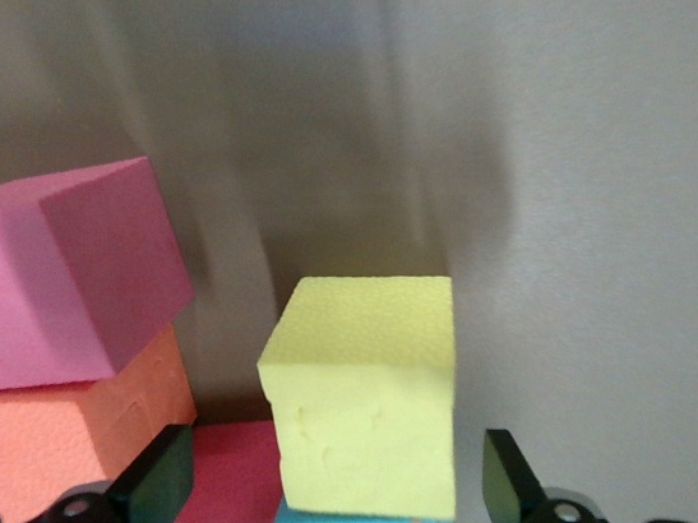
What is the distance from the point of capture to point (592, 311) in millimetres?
188

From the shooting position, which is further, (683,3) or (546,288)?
(546,288)

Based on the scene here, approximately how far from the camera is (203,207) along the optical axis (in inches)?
7.62

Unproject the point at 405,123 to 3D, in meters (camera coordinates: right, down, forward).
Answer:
(0.019, -0.048, 0.170)

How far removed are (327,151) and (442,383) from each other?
0.090 m

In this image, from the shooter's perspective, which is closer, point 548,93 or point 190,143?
point 548,93

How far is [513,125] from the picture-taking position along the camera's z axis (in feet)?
0.542

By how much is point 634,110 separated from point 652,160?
19 mm

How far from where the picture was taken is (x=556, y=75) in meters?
0.157

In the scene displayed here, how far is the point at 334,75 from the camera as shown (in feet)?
0.548

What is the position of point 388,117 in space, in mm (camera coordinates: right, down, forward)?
(14, -49, 170)

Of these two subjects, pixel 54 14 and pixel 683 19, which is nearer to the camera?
pixel 683 19

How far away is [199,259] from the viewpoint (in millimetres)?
203

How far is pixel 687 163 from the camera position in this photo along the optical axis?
0.162 metres

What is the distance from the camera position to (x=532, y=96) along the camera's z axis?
161mm

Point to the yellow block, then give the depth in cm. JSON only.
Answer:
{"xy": [363, 394], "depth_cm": 14.4}

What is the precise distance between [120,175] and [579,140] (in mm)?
156

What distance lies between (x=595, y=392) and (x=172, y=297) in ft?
0.578
